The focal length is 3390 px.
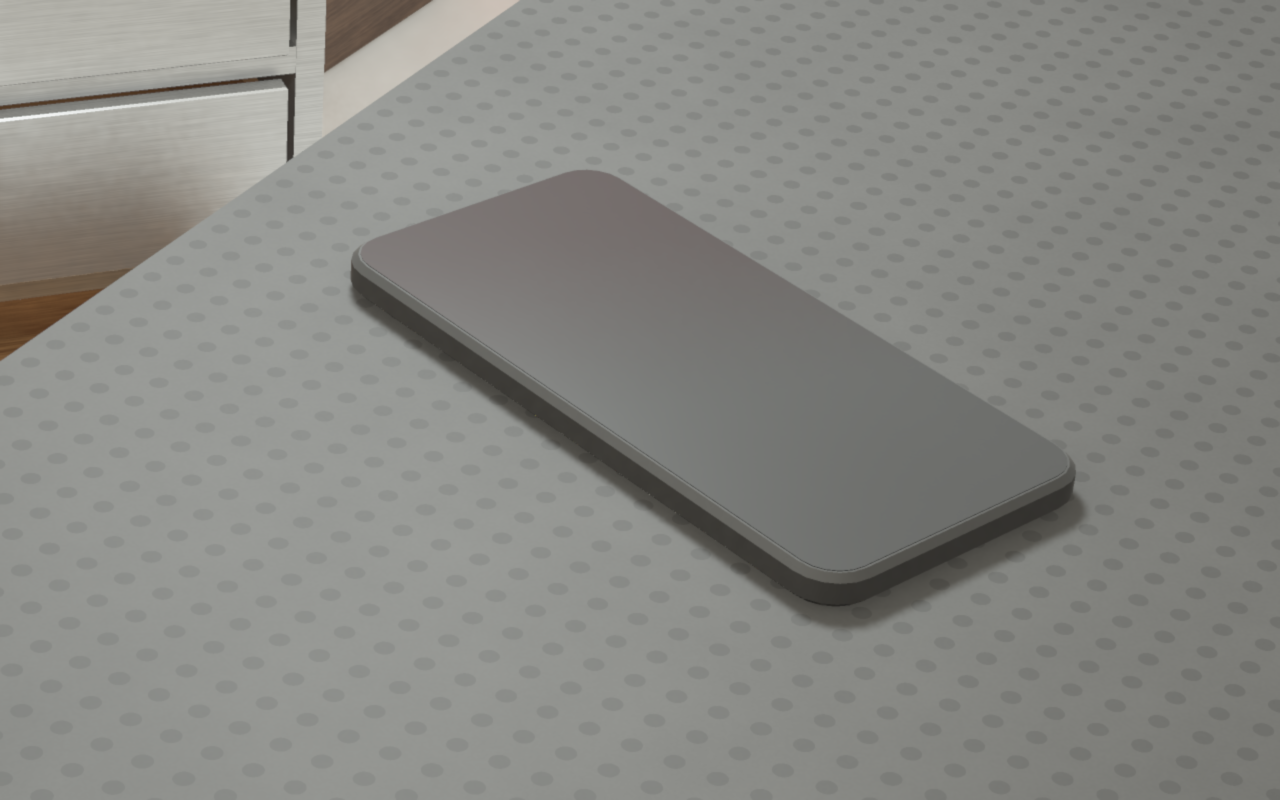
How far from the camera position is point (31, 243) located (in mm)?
1781

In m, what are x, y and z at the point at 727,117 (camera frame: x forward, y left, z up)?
(0.831, -0.021, 0.069)

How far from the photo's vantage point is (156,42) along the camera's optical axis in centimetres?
174.7

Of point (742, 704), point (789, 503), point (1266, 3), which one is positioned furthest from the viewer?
point (1266, 3)

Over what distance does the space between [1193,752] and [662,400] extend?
0.14 meters

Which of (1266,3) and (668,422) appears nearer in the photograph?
(668,422)

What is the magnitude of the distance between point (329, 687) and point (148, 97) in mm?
1182

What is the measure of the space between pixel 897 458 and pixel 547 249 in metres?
0.11

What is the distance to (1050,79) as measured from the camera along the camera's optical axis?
0.86 meters

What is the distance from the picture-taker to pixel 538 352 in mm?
715

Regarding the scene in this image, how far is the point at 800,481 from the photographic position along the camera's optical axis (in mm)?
680

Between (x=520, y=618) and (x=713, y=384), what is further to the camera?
(x=713, y=384)

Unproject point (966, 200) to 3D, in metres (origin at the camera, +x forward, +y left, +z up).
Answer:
(0.804, -0.077, 0.047)

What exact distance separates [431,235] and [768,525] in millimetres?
129

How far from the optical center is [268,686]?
0.62m

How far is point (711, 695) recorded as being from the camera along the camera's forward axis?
24.85 inches

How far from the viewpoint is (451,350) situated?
722 mm

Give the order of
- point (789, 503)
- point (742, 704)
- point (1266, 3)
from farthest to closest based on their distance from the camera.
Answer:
point (1266, 3), point (789, 503), point (742, 704)

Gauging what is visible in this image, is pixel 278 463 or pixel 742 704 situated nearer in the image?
pixel 742 704

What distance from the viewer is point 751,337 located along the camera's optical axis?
72.7 cm

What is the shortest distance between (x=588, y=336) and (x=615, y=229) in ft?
0.16

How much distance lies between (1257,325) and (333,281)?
0.21 metres

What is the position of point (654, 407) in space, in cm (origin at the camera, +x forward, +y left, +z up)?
(70.0, -0.3, -0.2)
